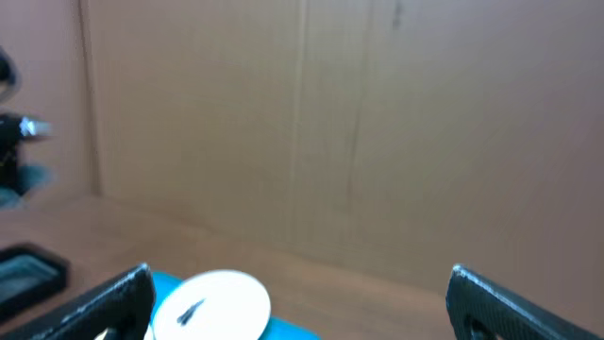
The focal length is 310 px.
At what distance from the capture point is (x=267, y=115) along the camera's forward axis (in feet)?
2.286

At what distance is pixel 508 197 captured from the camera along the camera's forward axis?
0.541 metres

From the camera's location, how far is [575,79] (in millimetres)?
464

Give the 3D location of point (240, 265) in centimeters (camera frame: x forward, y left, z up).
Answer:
(69.7, 13.5, -22.1)

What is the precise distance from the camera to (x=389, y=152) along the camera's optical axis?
60.8 cm

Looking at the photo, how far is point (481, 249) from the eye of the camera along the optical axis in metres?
0.579

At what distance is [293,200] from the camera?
72.2 centimetres

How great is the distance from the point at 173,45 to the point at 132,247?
50.7 cm

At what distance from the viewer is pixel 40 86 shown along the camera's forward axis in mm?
847

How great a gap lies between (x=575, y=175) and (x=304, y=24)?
547 millimetres

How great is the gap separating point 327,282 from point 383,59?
1.529ft

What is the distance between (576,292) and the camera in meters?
0.533

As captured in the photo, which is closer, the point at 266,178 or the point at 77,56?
the point at 266,178

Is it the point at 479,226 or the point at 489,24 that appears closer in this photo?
the point at 489,24

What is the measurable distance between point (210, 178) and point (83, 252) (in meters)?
0.333

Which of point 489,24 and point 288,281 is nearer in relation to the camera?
point 489,24

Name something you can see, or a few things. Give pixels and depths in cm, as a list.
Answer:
- cardboard wall (329, 123): 64.3 cm
- white plate (222, 302): 55.3 cm

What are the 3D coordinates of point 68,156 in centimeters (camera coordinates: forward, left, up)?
(95.1, 72.4, 3.9)
